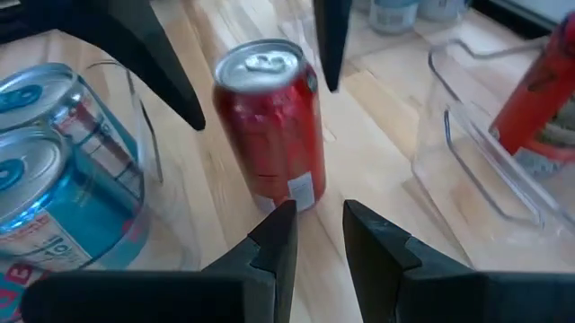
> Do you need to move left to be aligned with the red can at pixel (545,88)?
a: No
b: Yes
a
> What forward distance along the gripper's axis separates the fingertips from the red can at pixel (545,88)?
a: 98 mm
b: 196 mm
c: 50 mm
a
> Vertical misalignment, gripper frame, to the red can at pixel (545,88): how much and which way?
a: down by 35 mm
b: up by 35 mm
b
